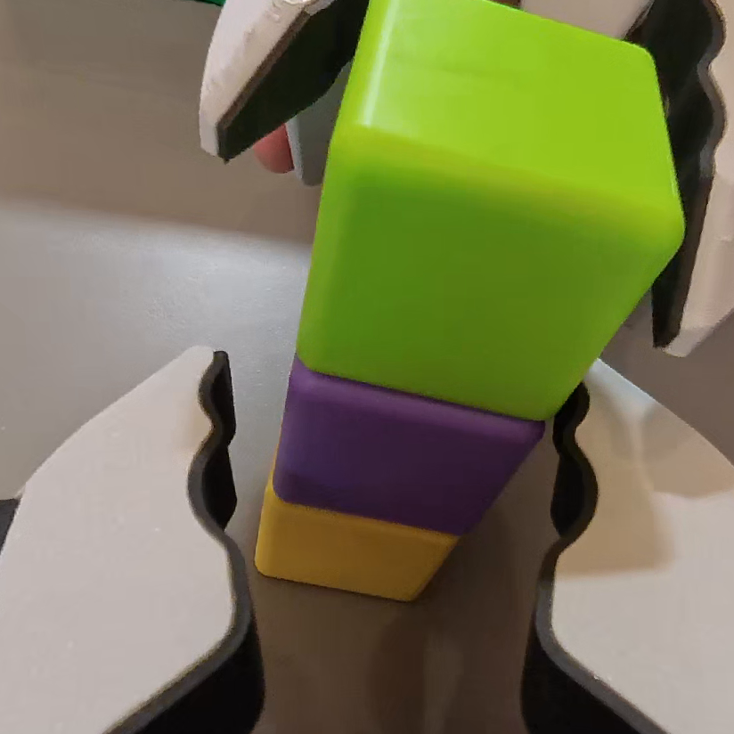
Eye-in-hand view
- So how far away from us is pixel column 431, row 413 in this picture in cm? Just the number.
= 11
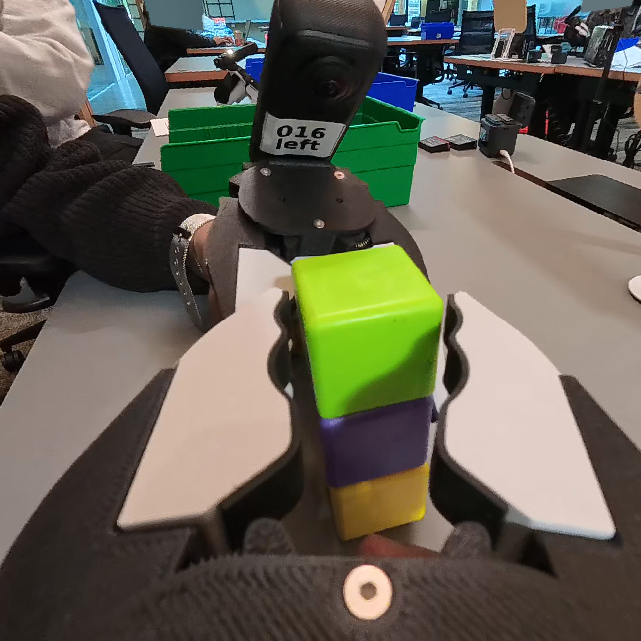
- So how far away from us is pixel column 554, row 80 in this picture in cm? Just the number.
= 203
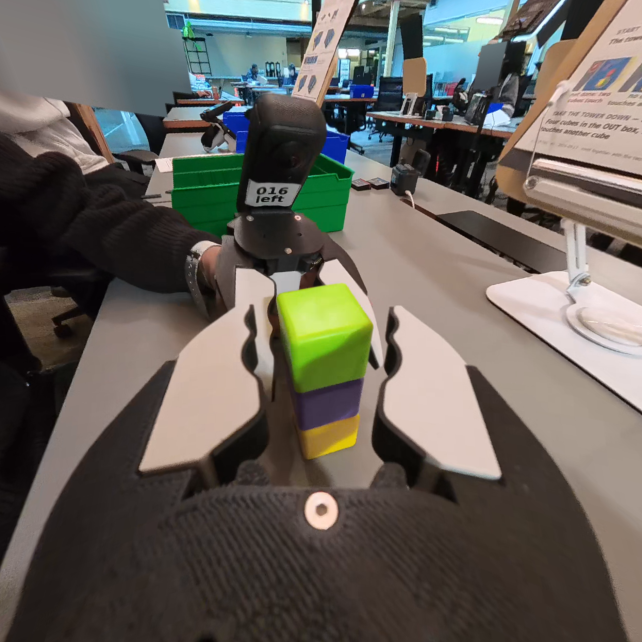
- So how far away from us is the dark sleeve at pixel column 102, row 235 in this picture in cm? Just the number.
= 32
